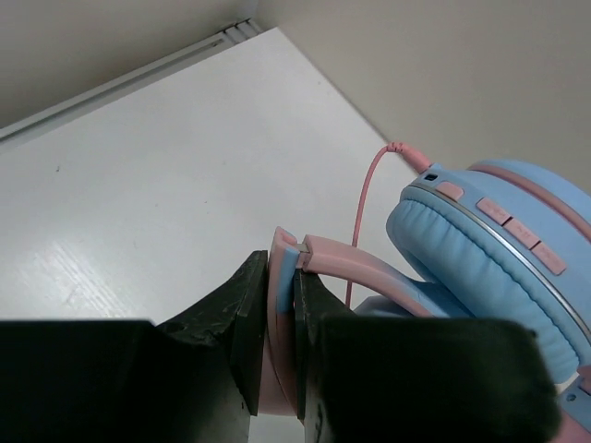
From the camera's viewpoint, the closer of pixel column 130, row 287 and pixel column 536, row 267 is pixel column 536, row 267.
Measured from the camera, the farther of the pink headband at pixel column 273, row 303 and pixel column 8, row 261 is pixel column 8, row 261.
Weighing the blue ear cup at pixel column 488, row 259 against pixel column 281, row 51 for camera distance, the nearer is the blue ear cup at pixel column 488, row 259.
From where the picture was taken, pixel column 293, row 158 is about fifty-seven centimetres away.
